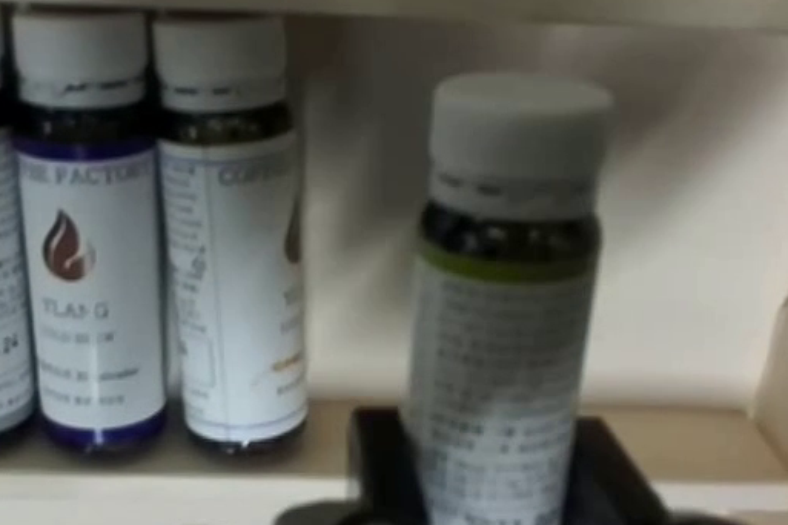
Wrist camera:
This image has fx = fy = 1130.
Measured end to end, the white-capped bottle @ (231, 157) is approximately 7.8 centimetres.
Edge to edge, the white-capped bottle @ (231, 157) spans 2.3 centimetres.
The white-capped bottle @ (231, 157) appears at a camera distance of 18.4 centimetres.
